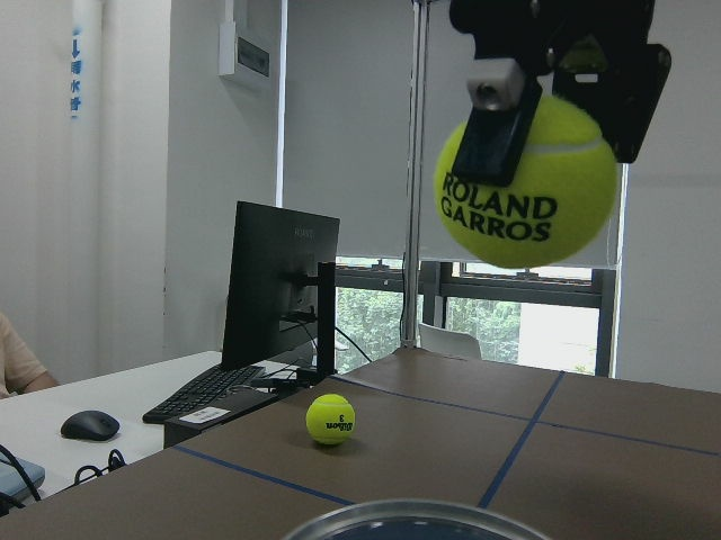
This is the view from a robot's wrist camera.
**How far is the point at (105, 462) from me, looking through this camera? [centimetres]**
Estimated at 87 centimetres.

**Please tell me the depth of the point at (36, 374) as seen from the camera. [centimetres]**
Close to 149 centimetres.

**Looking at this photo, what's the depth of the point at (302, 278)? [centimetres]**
Roughly 121 centimetres from the viewpoint.

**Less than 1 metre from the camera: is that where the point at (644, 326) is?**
No.

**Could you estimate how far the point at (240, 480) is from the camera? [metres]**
0.61 metres, roughly.

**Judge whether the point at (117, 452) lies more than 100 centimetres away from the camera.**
No.

